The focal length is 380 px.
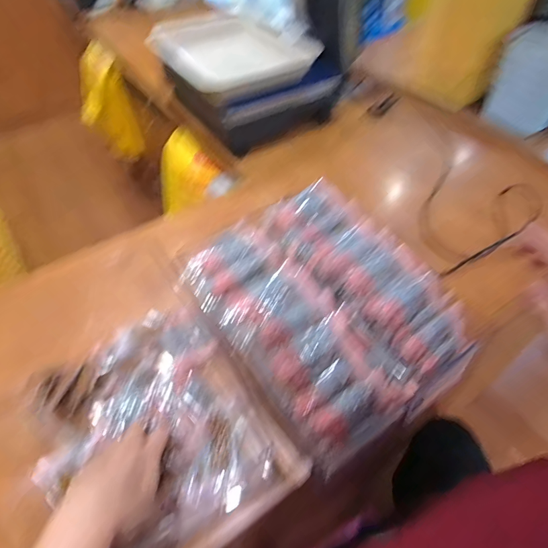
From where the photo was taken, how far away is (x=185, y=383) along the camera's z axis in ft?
1.525

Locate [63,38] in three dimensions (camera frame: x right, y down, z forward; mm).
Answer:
(-1132, -1266, 2054)

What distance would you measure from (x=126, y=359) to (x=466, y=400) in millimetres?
1057

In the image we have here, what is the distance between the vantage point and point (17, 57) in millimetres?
2072

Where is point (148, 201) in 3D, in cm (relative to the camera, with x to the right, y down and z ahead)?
(-60.1, -35.0, 183.4)

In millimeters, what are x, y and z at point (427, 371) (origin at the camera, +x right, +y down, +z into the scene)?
(148, 94, 367)

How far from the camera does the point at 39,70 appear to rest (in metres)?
2.111

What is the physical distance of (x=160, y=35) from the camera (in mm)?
795

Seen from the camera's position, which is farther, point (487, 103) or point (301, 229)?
point (487, 103)

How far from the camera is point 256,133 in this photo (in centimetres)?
88.2

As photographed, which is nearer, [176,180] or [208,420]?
[208,420]

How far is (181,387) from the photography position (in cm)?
46.2

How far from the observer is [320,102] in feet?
2.778

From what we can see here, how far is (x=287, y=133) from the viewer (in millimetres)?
880

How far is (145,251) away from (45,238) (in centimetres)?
134.1

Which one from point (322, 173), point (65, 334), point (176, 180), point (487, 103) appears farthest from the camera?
point (487, 103)

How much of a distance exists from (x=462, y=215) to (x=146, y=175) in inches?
53.57

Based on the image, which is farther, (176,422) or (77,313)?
(77,313)

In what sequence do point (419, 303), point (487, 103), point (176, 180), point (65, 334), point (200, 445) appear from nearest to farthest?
point (419, 303)
point (200, 445)
point (65, 334)
point (176, 180)
point (487, 103)

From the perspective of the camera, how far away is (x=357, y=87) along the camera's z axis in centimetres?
93.4

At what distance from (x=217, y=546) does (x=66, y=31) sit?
99.43 inches

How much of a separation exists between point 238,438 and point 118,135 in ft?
4.688

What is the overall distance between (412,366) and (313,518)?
28.64 inches
